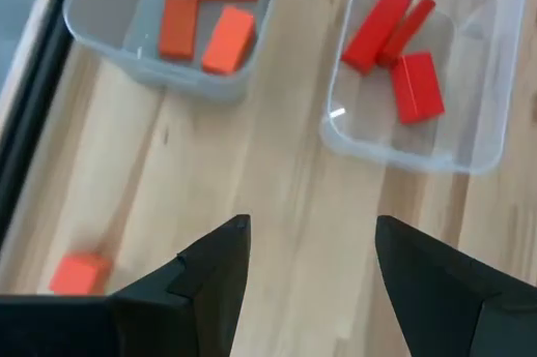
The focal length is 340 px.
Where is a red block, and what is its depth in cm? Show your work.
Pixel: (386, 15)
Opposite edges: (364, 21), (388, 36)
Apparent span = sqrt((388 - 364)^2 + (36 - 21)^2) = 28 px
Real span ≈ 2.8 cm
Depth = focal length * real span / apparent span = 340 * 2.8 / 28 = 34.0 cm
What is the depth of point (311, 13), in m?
0.344
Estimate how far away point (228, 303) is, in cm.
7.7
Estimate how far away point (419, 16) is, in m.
0.330
